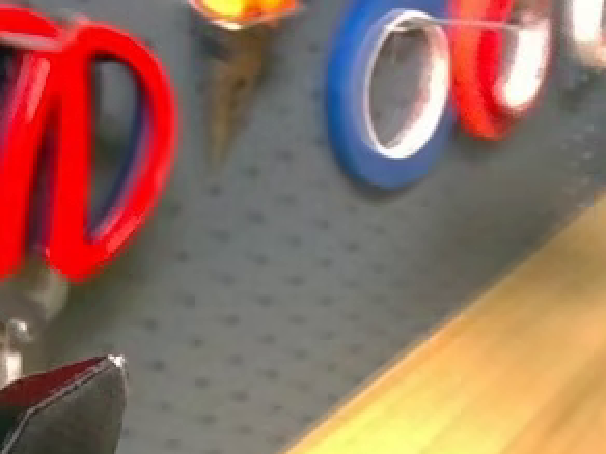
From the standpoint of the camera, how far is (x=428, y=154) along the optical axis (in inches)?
19.40

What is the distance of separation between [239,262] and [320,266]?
0.07m

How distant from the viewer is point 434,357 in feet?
1.68

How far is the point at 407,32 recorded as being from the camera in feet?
1.44

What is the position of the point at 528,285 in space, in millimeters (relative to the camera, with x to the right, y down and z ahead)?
(161, 42, 583)

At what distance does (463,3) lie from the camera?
0.47 metres

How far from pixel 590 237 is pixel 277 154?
1.130ft

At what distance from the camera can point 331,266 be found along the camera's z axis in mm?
480

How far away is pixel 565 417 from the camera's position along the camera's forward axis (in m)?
0.48

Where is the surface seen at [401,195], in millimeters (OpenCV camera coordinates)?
(61, -18, 514)

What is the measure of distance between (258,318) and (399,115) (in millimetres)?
140

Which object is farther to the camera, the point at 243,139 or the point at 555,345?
the point at 555,345

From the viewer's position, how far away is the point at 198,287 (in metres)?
0.40

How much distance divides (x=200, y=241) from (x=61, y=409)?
30.5 centimetres

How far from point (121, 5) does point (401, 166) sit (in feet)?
0.66

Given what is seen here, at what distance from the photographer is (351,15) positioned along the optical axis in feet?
1.34

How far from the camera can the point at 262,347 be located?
1.498 ft

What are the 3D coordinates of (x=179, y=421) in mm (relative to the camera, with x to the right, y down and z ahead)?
(-65, 103, 426)

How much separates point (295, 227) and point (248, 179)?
5.5 cm
